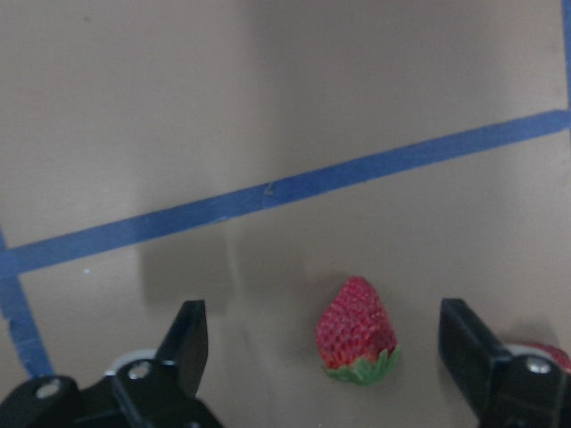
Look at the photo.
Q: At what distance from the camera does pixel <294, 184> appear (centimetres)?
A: 16.3 cm or so.
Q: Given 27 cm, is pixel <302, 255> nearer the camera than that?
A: Yes
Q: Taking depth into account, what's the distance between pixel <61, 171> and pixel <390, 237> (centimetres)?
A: I get 12.8 cm.
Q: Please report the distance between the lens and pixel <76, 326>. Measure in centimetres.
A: Looks like 15.6 cm.
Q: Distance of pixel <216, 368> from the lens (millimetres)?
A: Pixel <216, 368> sits about 170 mm away.
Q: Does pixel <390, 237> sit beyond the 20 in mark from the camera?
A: No
